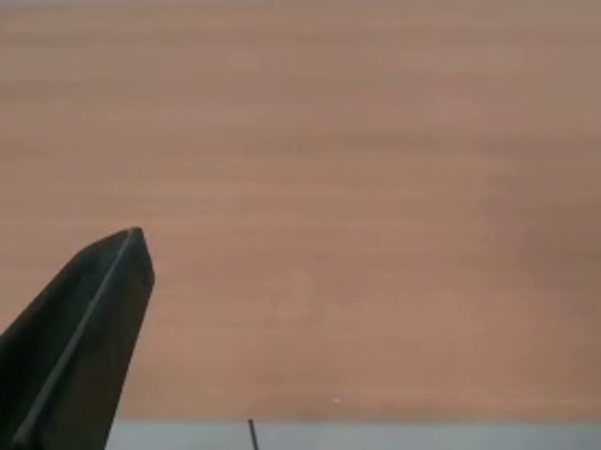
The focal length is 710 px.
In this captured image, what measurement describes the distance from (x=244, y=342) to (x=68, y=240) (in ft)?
0.542

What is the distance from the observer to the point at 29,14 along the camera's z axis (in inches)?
32.75

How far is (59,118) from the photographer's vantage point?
644 millimetres

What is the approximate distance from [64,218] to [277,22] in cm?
35.6

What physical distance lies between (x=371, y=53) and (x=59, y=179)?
1.050ft

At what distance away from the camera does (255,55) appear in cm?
71.9

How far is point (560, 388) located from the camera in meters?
0.376

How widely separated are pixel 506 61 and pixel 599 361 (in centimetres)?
37.9

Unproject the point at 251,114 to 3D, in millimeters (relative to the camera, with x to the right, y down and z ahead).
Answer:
(-40, -95, 630)

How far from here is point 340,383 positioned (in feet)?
1.282

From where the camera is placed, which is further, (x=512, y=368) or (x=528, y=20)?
(x=528, y=20)

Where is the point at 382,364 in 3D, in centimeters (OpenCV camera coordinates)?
(4.7, 7.9, 39.9)

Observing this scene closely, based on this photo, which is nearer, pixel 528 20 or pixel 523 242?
pixel 523 242

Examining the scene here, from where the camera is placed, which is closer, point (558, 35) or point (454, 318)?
point (454, 318)

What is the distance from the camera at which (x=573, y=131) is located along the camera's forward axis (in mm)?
579

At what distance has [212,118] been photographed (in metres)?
0.628

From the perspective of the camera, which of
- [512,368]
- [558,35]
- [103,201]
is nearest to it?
[512,368]

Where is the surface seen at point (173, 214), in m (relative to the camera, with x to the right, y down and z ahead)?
(-0.090, -0.007, 0.525)

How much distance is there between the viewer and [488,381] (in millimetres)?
383

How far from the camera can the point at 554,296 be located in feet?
1.412

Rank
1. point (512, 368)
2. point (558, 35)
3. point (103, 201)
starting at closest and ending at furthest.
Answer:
point (512, 368), point (103, 201), point (558, 35)

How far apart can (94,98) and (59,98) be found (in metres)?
0.032

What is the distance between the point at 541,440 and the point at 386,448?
3.43 inches
